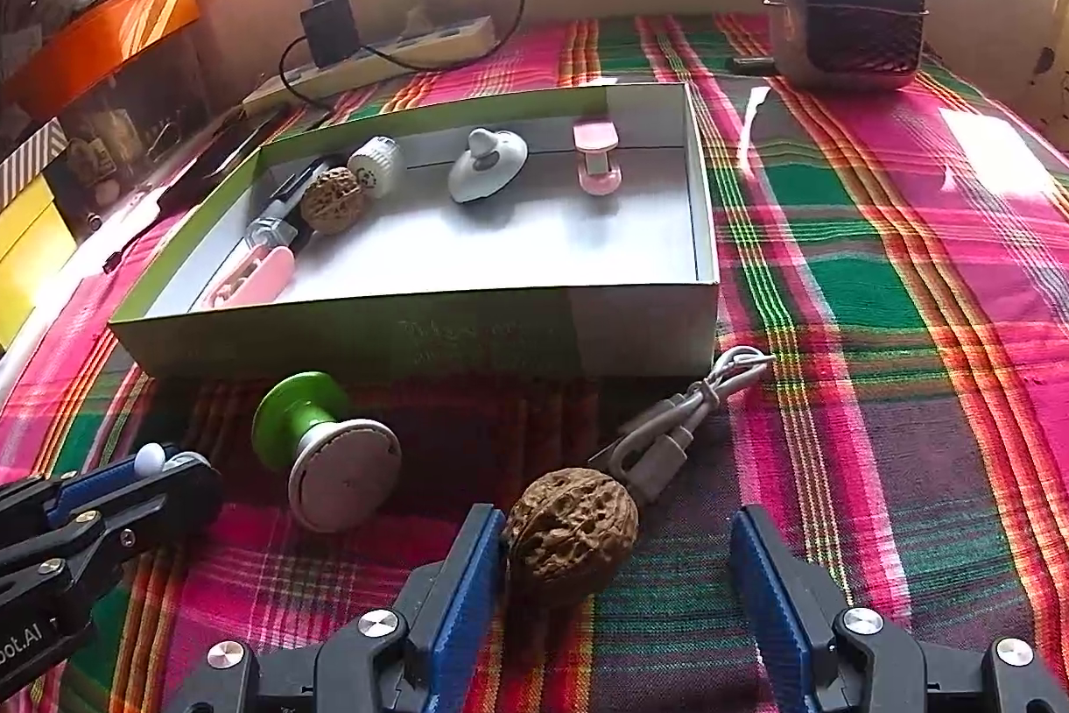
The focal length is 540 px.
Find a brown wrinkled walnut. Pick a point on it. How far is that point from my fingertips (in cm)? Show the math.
Where the fingertips would meet: pixel (617, 531), depth: about 12.9 cm
Brown wrinkled walnut: pixel (571, 528), depth: about 10.8 cm
Ahead = object depth - fingertip depth = 10.8 - 12.9 = -2.1 cm
Right of the fingertips: about -1.0 cm
Down from the fingertips: about -0.6 cm
Distance = sqrt(ahead^2 + right^2 + down^2) = sqrt((-2.1)^2 + (-1.0)^2 + (-0.6)^2) = 2.4 cm
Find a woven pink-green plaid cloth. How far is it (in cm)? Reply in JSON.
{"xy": [999, 421], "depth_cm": 13.8}
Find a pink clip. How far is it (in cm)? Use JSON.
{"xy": [595, 137], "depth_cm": 20.8}
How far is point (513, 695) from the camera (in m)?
0.104
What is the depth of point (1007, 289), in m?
0.174
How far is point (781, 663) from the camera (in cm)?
7.9
